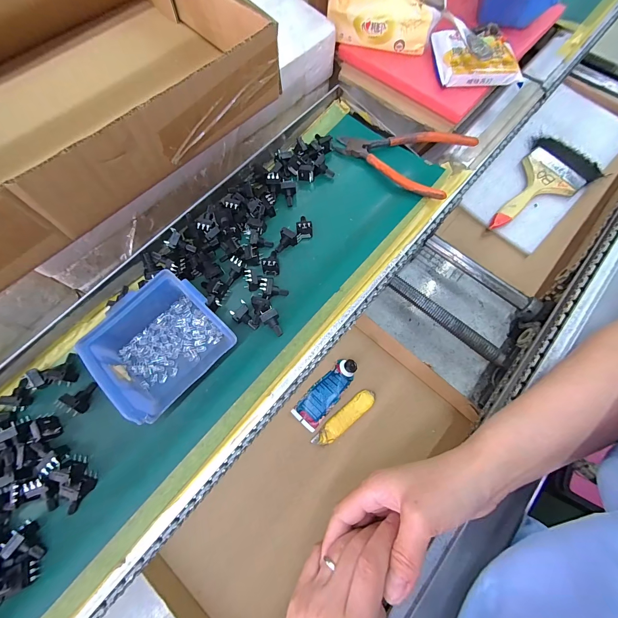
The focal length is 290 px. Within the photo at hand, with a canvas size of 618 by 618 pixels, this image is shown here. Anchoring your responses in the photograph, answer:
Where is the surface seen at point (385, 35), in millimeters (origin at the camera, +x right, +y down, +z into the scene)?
(99, -353, 378)

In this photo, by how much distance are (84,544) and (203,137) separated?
0.372m

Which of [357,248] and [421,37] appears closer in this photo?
[357,248]

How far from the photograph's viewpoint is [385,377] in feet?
1.257

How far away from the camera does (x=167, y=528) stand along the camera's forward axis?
0.249m

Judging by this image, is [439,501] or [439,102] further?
[439,102]

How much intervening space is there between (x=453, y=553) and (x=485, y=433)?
0.104 m

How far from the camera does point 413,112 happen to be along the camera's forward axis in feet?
1.255

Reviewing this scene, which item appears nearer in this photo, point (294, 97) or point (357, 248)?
point (357, 248)

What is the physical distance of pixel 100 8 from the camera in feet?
1.133

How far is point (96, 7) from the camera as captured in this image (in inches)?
13.49

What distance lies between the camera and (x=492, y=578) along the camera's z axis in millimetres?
193

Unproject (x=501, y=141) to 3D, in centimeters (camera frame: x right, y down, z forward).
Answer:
(25.0, -21.8, 38.2)

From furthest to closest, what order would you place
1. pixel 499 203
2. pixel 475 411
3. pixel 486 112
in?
pixel 499 203 → pixel 486 112 → pixel 475 411

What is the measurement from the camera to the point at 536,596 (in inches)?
6.58

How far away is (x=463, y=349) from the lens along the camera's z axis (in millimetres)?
398

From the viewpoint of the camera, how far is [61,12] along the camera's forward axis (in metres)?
0.326

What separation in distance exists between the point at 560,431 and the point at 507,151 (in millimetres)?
478

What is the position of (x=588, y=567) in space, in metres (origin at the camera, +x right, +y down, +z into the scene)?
(0.140, 0.130, 0.147)

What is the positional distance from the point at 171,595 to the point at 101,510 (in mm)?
135

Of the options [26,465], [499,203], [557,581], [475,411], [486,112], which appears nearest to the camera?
[557,581]

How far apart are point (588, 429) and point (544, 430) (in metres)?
0.033

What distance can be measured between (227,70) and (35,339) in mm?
297
